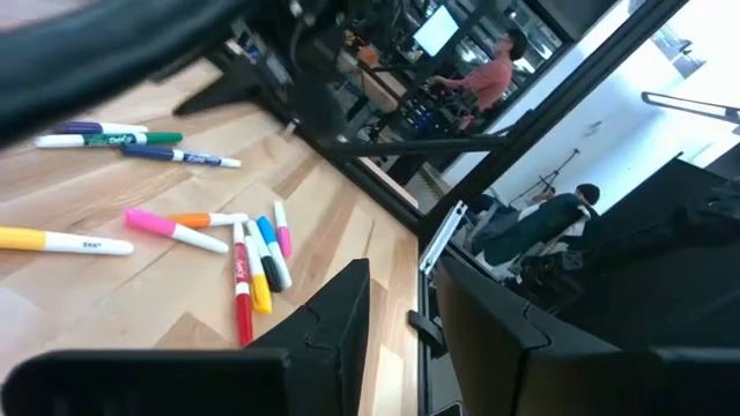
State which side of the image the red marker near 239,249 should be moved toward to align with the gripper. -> right
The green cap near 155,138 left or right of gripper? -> left
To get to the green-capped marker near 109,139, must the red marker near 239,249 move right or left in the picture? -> left
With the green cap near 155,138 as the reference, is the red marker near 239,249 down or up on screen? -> down
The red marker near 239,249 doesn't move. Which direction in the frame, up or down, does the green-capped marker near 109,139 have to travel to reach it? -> down
